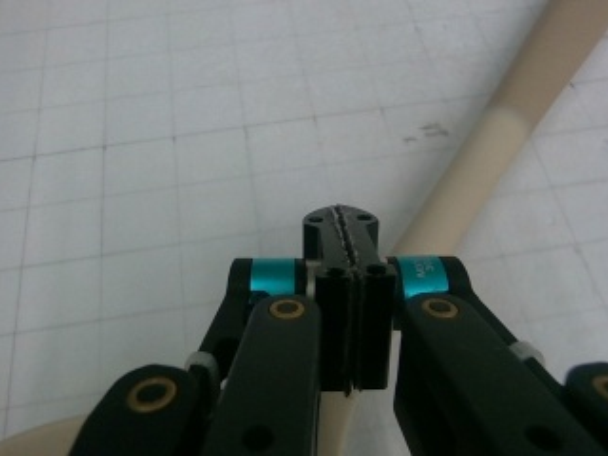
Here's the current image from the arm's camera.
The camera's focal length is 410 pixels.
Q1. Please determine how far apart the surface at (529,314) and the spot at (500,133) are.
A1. Somewhere around 2.3 inches.

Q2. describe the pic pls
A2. A closed black robot gripper with teal accents is over a white gridded surface, with a long smooth beige object running underneath it toward the top right.

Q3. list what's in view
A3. A black gripper with teal parts, a long beige object, and a white surface with grid lines.

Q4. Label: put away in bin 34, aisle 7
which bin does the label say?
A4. Bin 34

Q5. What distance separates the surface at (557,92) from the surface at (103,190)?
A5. Roughly 6.1 inches.

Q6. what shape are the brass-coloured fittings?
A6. Round, like rings

